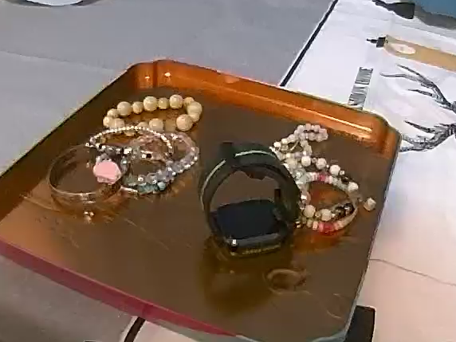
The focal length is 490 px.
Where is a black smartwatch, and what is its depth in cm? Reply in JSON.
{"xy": [252, 226], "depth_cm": 29.7}
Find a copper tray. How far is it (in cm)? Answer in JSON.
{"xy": [146, 254], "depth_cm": 29.2}
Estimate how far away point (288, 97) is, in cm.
42.9
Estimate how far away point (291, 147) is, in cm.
38.8
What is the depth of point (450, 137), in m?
0.43
